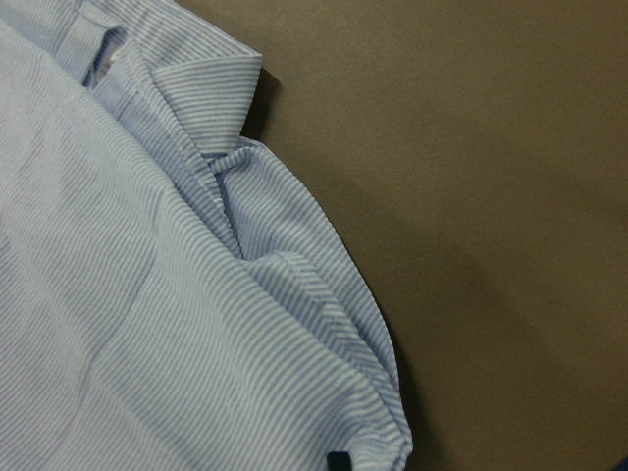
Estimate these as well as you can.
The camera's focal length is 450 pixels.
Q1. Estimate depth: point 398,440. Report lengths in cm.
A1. 15.2

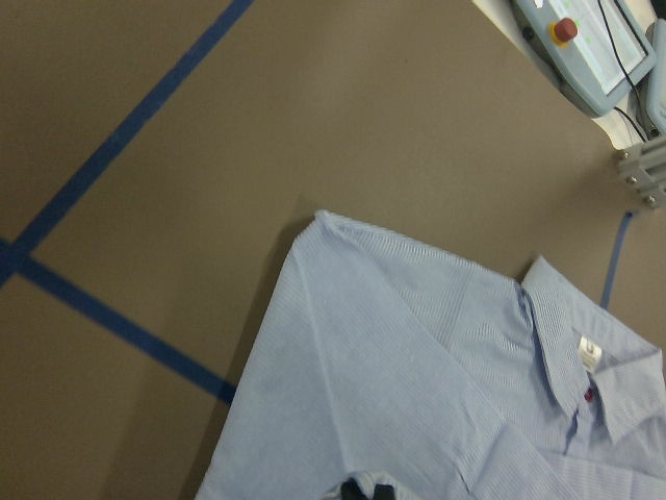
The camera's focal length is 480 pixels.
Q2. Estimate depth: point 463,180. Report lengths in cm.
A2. 39.7

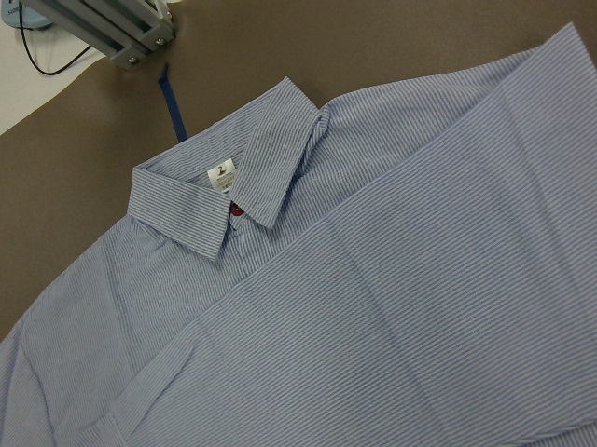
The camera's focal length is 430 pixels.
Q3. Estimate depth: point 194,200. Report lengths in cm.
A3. 37.0

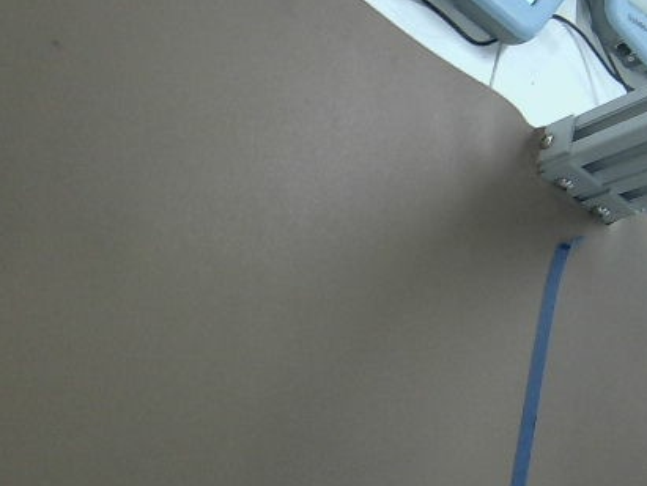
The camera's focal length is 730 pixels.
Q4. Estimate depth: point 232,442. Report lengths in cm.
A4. 28.5

